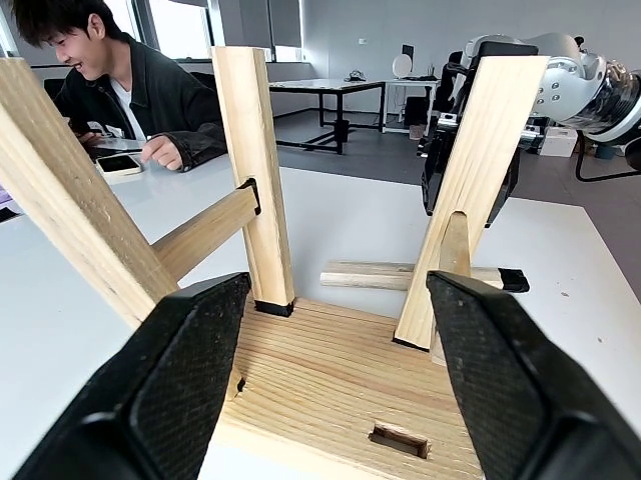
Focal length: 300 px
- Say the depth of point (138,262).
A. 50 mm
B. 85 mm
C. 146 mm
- C.
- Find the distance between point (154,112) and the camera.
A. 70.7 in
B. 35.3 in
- B.
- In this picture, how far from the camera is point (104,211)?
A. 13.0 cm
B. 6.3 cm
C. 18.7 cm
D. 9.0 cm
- A.
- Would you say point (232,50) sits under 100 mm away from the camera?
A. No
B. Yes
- A.
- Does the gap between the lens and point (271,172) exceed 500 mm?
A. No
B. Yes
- A.
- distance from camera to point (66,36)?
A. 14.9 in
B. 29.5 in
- B.
